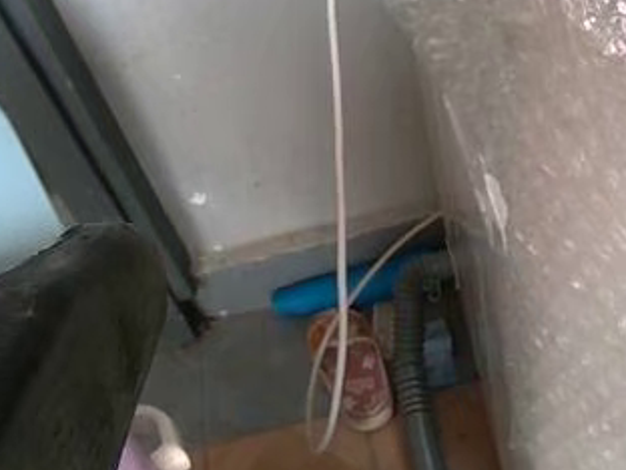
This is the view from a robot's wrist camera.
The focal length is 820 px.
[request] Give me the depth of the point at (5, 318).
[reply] 73 mm.
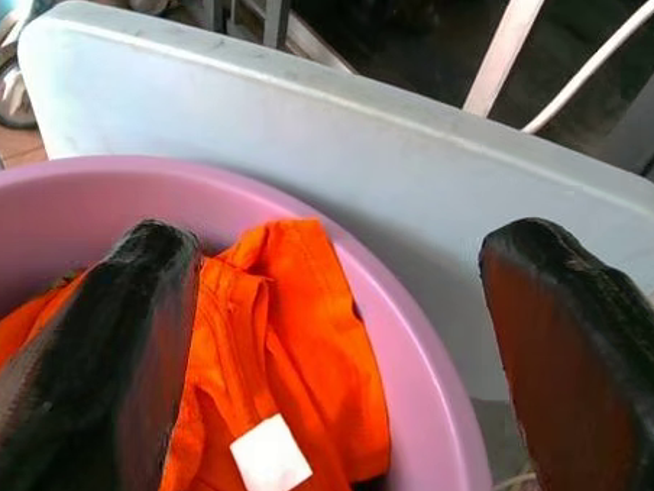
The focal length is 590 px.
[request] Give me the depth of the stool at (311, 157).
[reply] 318 mm.
